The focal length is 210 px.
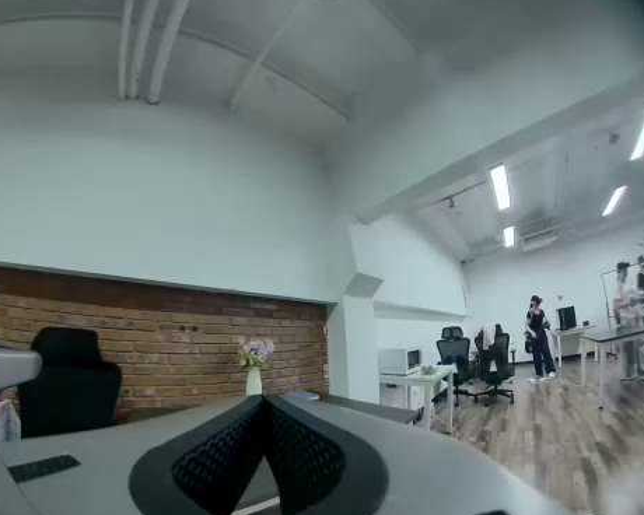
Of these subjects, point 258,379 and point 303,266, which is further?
point 303,266

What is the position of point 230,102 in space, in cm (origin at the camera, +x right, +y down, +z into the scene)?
(-70.8, -138.2, 155.4)

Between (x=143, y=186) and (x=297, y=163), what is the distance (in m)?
1.368

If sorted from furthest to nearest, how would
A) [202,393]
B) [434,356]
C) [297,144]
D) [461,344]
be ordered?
[434,356] → [461,344] → [297,144] → [202,393]

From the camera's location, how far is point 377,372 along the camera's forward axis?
1690 mm

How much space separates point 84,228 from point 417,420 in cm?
374.8

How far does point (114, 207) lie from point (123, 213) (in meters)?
0.064

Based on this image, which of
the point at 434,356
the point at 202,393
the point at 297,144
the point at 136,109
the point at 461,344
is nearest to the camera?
the point at 202,393

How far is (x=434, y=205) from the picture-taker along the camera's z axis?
353.3 cm

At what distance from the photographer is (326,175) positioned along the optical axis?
2.218 meters

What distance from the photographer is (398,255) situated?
2.845 meters

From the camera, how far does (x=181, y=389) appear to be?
2.644ft

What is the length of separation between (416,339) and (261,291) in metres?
2.656

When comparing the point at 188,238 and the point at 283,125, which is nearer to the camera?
the point at 188,238

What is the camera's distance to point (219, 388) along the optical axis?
953 millimetres

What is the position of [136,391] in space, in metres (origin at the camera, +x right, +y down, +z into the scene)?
(-0.884, 0.647, 0.644)

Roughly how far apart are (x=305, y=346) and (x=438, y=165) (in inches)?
62.08

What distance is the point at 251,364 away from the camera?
97.9 cm

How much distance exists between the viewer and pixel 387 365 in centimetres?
189.9

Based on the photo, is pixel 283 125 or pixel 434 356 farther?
pixel 434 356

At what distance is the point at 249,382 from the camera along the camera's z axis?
98.3cm

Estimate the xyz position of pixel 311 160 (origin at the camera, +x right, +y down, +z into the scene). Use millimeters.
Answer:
(-78, -996, 2130)

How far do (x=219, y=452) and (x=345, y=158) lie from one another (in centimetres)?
227.9
